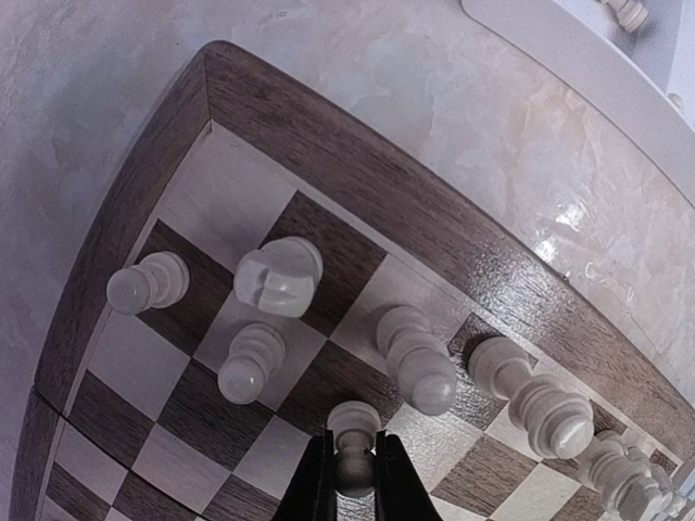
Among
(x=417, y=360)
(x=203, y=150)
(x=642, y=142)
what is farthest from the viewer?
(x=642, y=142)

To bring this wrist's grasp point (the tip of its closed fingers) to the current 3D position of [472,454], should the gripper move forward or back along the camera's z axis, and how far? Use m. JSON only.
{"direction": "forward", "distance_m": 0.020}

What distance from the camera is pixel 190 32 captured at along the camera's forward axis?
0.121 m

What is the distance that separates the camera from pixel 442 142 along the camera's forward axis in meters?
0.128

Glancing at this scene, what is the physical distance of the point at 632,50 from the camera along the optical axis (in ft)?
0.398

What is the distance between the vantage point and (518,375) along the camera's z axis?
0.291 ft

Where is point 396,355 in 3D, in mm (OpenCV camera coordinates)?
(11, 21, 82)

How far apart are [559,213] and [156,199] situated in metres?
0.140

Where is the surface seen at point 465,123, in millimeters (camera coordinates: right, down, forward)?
(42, -49, 127)

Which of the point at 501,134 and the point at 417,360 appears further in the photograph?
the point at 501,134

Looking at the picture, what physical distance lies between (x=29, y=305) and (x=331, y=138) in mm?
152

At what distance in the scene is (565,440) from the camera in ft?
0.207

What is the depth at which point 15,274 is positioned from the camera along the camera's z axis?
129 mm

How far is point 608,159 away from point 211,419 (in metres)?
0.178

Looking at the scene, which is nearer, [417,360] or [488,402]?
[417,360]

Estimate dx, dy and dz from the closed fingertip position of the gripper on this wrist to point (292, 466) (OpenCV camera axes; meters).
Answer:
(-0.020, 0.016, 0.018)

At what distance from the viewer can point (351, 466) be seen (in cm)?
8.1

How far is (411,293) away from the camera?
10.8cm

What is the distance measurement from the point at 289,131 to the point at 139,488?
13.8 cm

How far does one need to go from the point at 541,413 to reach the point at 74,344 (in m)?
0.139

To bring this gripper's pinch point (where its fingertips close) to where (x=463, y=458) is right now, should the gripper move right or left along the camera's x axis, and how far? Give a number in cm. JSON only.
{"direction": "right", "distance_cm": 3.7}

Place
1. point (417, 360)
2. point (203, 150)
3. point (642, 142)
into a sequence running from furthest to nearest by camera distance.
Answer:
point (642, 142), point (203, 150), point (417, 360)

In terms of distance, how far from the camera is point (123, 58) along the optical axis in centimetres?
12.1

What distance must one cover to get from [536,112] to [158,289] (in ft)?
0.464

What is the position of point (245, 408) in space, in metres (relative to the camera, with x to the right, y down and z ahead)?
(-0.032, 0.045, 0.110)

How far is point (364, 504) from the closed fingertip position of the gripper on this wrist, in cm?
3.9

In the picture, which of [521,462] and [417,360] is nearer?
[417,360]
